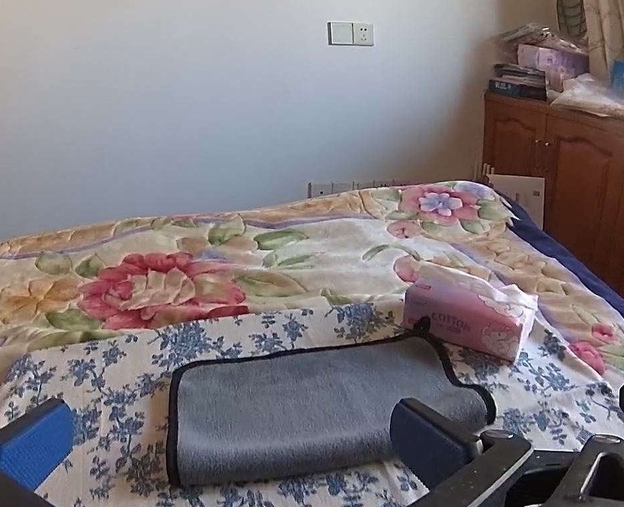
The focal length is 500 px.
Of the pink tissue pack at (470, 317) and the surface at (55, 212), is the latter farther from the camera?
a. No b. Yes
b
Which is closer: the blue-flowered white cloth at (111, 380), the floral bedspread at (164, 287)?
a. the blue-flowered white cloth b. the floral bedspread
a
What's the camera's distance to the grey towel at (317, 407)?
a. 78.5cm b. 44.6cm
b
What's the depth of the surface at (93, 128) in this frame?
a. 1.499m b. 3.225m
a
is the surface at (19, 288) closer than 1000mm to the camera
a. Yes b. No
a
